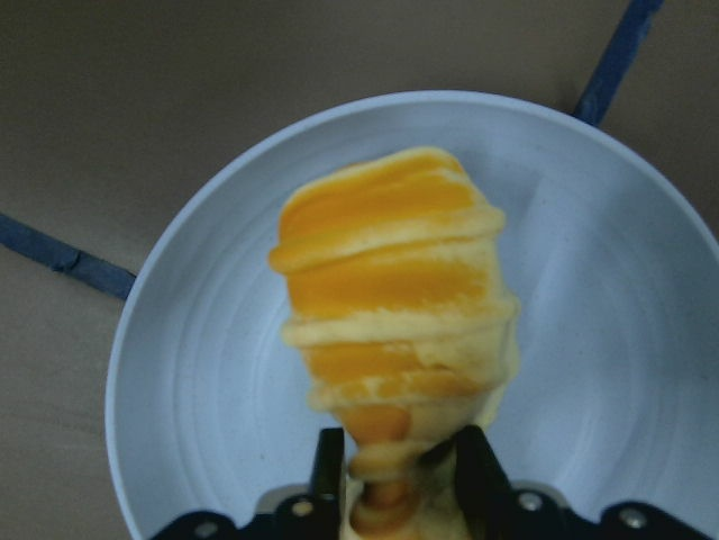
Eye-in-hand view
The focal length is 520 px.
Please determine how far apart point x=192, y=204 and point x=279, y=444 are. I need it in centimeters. I'd say 8.9 centimeters.
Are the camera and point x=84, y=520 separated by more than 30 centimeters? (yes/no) no
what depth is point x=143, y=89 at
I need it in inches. It's 6.8 inches away.
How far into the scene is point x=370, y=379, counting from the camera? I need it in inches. I'd say 4.9 inches.
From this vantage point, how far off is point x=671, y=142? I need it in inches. 6.9 inches or so.
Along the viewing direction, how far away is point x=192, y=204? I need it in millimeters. Roughly 151 millimeters from the viewpoint.
